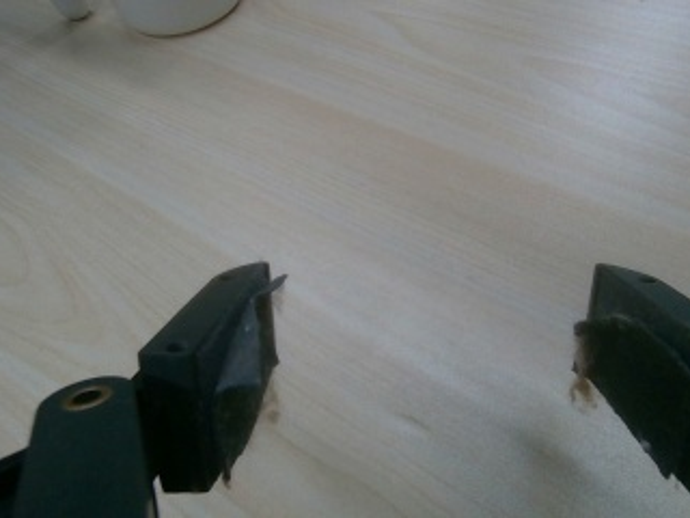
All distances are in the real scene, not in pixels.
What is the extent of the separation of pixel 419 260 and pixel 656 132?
0.340 feet

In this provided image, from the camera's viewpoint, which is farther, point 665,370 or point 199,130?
point 199,130

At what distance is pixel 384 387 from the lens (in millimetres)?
133

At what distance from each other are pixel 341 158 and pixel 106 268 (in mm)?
95

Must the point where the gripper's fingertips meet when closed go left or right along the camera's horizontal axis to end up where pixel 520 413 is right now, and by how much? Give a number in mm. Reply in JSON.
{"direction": "right", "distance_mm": 29}

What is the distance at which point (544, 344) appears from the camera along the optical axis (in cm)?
13.1

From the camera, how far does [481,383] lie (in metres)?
0.129

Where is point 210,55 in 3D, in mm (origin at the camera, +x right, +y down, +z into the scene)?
(-67, -102, 240)

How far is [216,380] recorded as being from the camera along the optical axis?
0.239ft

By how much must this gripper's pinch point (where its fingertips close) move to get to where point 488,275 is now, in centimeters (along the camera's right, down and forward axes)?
(2.7, -0.1, 3.5)

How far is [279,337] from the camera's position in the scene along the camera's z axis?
148 millimetres

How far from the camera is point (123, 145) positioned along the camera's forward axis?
8.36 inches

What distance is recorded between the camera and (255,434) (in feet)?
0.435

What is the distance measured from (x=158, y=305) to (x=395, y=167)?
9.7 cm

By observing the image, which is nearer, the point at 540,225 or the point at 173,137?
the point at 540,225

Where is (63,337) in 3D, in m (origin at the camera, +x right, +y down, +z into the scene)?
(-0.092, 0.026, 0.163)

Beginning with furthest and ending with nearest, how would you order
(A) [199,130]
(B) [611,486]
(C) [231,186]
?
(A) [199,130], (C) [231,186], (B) [611,486]

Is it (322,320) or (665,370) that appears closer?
(665,370)

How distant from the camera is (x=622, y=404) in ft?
0.268

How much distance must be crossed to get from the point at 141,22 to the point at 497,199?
20.9 centimetres

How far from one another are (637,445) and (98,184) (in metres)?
0.211

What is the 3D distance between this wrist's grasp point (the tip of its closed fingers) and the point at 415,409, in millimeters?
39

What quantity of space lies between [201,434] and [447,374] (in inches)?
3.17

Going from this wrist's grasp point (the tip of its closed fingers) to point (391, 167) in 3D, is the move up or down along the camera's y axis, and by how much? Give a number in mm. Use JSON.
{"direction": "up", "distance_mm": 41}

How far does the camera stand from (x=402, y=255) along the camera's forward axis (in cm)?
15.6

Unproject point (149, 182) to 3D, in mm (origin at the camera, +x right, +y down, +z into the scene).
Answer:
(-78, -31, 196)

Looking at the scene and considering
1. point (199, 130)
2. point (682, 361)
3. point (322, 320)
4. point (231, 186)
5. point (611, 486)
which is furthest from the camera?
point (199, 130)
